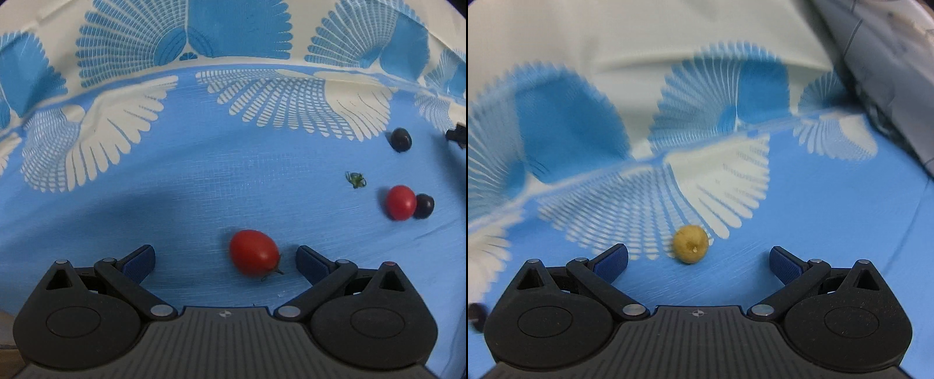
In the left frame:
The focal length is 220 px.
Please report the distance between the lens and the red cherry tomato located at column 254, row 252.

Around 0.128 meters

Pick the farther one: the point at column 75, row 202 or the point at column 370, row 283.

The point at column 75, row 202

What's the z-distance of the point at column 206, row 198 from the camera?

Around 0.167 meters

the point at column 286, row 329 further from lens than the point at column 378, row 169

No

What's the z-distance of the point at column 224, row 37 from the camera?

Around 0.207 meters

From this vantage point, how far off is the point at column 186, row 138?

Around 0.192 meters

